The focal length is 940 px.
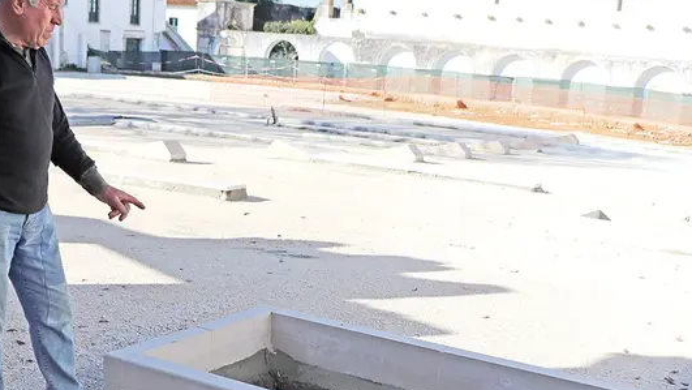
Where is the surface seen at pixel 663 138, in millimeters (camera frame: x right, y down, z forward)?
(9494, -1661, 28797)

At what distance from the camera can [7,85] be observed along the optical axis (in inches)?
134

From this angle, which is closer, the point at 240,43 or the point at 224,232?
the point at 224,232

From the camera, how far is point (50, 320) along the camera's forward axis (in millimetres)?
3769

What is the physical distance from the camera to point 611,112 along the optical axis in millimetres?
36142

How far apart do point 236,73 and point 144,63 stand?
5304 mm

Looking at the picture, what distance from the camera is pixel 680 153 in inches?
945

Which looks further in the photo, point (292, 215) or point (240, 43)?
point (240, 43)

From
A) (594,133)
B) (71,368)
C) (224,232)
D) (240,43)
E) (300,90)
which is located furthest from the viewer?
(240,43)

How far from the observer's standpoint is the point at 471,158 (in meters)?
18.4

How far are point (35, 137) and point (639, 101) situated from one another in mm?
34354

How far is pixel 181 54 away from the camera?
177 ft

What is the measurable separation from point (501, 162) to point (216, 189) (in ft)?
27.2

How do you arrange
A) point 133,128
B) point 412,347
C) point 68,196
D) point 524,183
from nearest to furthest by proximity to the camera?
point 412,347, point 68,196, point 524,183, point 133,128

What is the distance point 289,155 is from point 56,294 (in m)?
13.0

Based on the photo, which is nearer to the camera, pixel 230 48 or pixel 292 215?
pixel 292 215

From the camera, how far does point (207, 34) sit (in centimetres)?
5986

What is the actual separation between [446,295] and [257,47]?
48545mm

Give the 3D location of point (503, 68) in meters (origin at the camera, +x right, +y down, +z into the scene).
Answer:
(7.21, -5.78, 43.92)

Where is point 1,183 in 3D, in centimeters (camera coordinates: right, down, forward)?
(-128, -4, 346)

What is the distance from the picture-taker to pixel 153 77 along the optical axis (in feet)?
159

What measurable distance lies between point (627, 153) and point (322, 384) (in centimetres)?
1906

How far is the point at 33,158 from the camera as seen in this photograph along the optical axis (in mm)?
3542
